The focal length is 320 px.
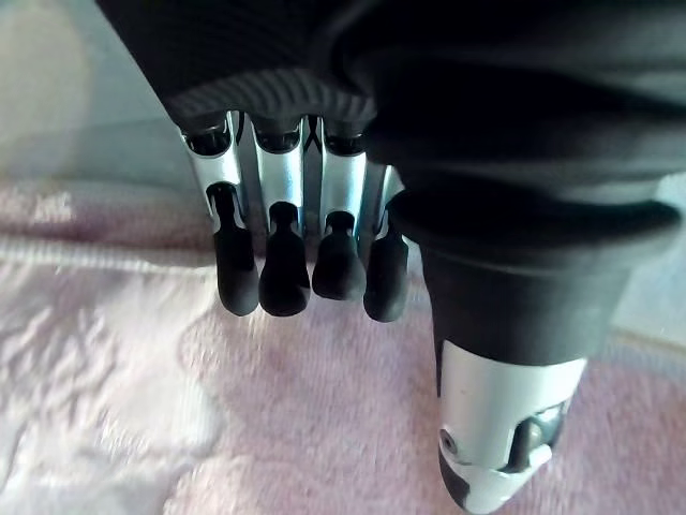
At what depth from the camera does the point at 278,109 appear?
77 mm

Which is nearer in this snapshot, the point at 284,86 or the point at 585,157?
the point at 585,157

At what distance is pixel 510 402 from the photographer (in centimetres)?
6.5

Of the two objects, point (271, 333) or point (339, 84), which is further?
point (271, 333)

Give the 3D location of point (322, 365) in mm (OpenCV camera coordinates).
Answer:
(-11, 37, 125)

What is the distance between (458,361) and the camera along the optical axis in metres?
0.070

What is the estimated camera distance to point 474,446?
72 millimetres

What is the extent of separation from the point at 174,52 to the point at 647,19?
0.075m

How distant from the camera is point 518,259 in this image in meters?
0.053

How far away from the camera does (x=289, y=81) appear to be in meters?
0.064

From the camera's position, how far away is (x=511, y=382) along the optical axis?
0.209 ft

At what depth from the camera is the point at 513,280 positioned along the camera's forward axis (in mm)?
56

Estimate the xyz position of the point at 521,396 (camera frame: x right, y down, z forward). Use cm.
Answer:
(3.4, 2.5, 6.4)

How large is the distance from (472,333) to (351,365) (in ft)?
0.226

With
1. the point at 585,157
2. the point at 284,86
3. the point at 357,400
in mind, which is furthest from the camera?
the point at 357,400

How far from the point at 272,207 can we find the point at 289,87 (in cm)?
5.9

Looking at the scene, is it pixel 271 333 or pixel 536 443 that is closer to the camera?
pixel 536 443

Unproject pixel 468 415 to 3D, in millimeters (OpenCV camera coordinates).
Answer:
(26, 32, 70)

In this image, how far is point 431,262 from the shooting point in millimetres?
67

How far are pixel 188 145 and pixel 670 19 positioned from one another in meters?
0.113

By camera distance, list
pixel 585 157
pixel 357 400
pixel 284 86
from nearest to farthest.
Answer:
pixel 585 157 → pixel 284 86 → pixel 357 400

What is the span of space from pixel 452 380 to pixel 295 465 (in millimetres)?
79

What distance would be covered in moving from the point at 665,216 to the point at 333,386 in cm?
10.7
